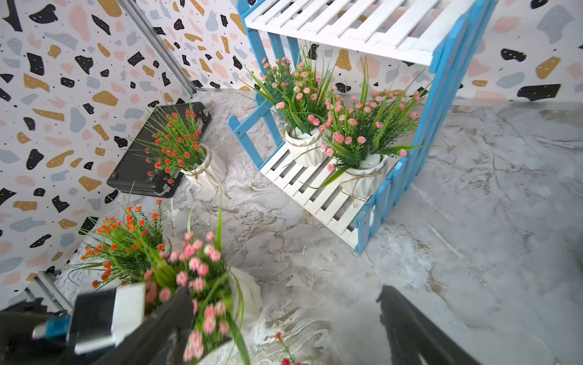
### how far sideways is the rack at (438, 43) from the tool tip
Right: 12.4 cm.

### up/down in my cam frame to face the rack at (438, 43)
Up.

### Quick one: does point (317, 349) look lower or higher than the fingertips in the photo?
Lower.

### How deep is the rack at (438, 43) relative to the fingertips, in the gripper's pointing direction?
13.8 cm.

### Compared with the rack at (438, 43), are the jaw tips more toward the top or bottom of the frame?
Bottom.

